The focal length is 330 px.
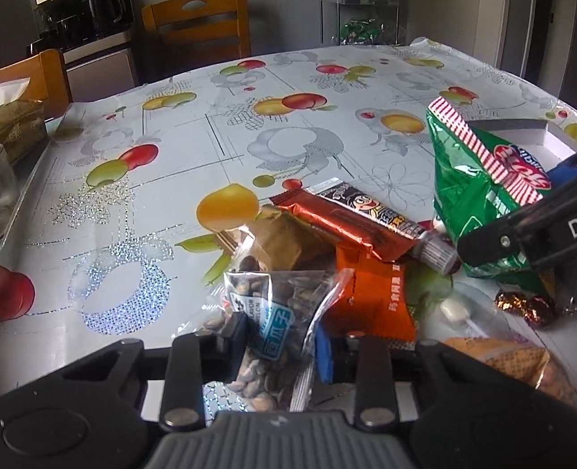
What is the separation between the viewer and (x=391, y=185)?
291mm

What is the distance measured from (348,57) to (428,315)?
0.577 m

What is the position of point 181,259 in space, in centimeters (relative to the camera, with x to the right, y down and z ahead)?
(-7.9, 1.8, 23.7)

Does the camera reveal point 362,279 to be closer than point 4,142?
Yes

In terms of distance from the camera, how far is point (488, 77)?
516 mm

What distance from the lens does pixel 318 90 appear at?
45.9 centimetres

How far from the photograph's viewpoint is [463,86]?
1.618 ft

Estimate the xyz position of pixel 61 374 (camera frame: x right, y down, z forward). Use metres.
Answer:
(-0.057, 0.035, 0.064)

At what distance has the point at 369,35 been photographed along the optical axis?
4.301ft

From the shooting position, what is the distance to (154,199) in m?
0.290

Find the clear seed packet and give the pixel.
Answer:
(271, 331)

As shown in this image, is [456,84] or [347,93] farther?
[456,84]

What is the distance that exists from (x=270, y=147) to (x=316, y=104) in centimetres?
12.7

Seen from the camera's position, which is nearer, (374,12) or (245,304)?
(245,304)

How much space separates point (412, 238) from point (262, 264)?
10.4 cm

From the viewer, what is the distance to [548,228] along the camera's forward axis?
0.092 metres

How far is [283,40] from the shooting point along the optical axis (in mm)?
1369

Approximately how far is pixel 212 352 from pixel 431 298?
0.157 meters
